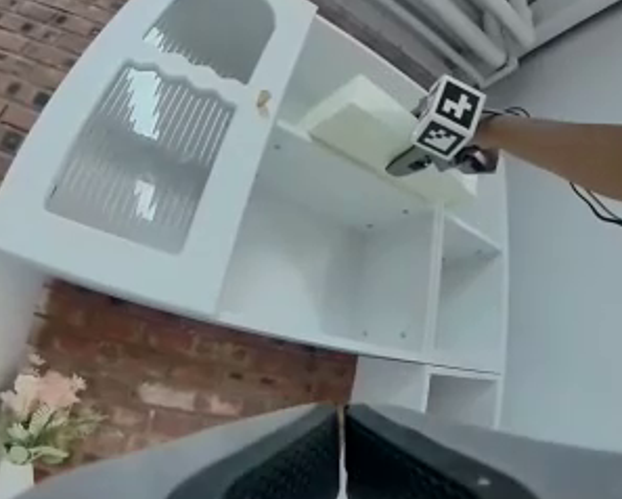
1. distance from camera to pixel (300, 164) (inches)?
Pixel (300, 164) sits about 23.6 in away.
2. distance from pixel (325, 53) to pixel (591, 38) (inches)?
approx 52.1 in
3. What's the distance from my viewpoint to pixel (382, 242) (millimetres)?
777 mm or so.
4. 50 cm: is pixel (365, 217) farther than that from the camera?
yes
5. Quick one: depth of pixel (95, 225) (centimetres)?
Around 34.8 cm.
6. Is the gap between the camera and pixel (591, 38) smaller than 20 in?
no
